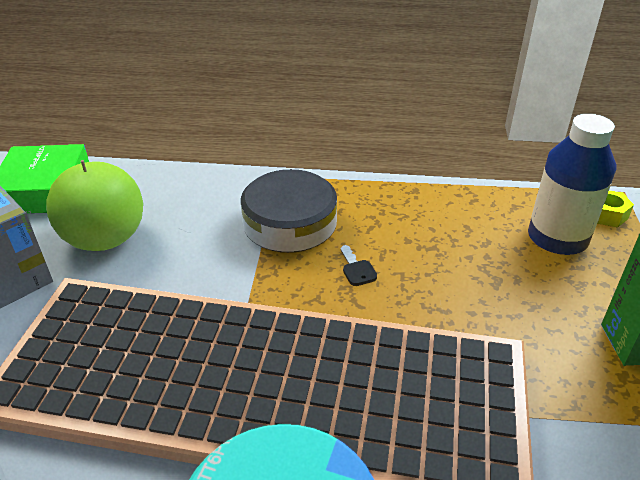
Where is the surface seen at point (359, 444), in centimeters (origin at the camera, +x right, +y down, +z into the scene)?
(2.4, 12.6, 38.2)

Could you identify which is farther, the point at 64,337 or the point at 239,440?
the point at 64,337

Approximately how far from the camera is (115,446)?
39.1cm

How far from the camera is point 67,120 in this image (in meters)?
2.295

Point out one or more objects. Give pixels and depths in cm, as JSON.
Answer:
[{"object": "bottle", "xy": [574, 187], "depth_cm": 49.0}, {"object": "nut", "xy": [615, 209], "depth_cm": 55.3}]

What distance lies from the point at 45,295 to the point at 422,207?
338 mm

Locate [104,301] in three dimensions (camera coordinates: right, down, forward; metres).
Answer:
(-0.165, 0.047, 0.476)

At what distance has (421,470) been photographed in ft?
1.208

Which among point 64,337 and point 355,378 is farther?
point 64,337

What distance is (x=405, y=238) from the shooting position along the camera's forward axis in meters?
0.552

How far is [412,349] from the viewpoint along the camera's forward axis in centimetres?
43.6

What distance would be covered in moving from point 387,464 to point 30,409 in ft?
0.756

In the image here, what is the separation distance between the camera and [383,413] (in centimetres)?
39.5

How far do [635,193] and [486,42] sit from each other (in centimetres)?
239.9

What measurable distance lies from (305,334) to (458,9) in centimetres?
301.5

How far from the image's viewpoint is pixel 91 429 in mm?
391

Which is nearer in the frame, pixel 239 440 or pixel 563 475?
pixel 239 440

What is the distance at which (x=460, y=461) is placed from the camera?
0.369m
